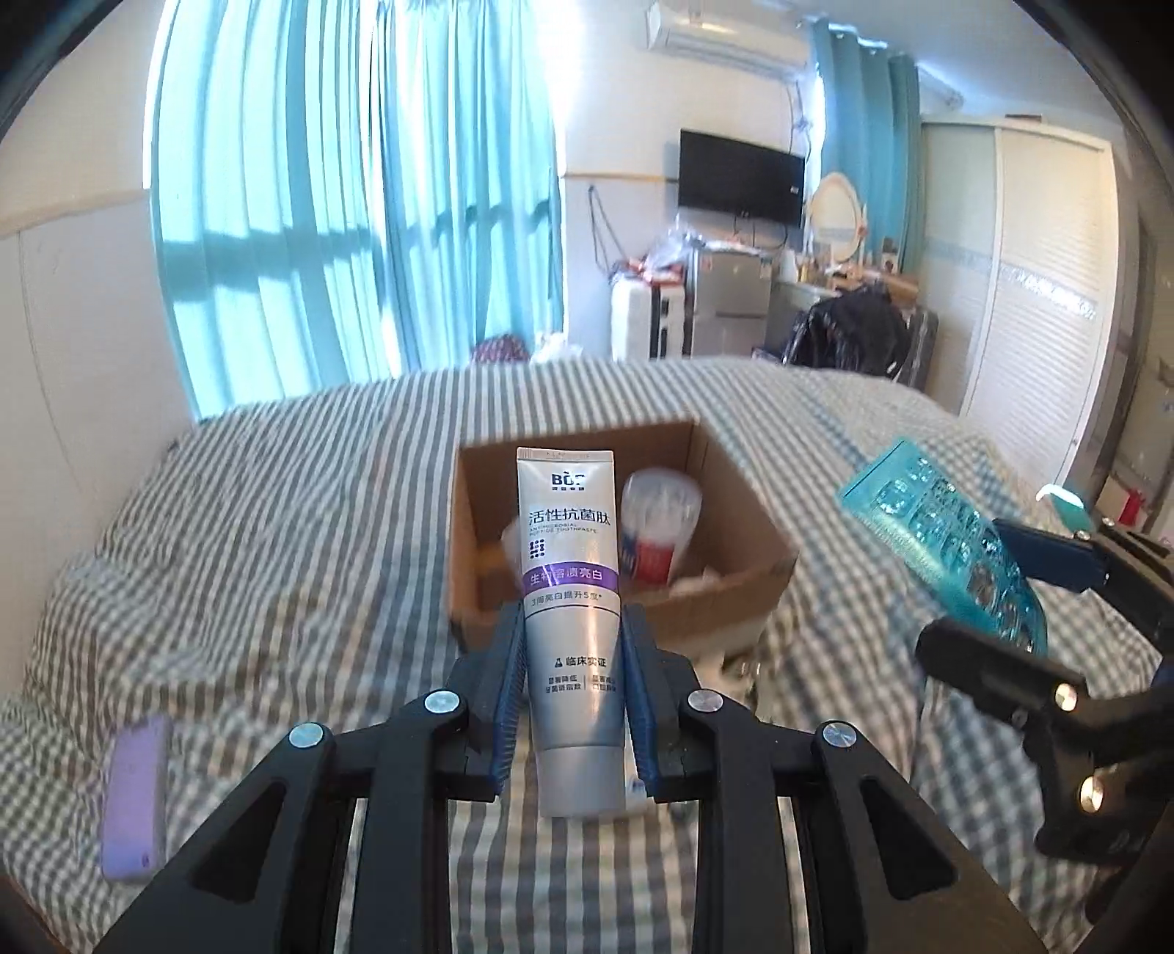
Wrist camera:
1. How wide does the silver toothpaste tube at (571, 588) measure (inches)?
0.9 in
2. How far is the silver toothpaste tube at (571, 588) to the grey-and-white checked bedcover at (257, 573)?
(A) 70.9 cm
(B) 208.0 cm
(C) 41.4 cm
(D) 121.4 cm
C
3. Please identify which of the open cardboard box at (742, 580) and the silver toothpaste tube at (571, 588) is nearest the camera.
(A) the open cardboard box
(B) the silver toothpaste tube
B
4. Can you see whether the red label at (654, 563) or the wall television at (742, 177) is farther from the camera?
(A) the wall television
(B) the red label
A
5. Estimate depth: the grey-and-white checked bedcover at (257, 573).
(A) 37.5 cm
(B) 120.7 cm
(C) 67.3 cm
A
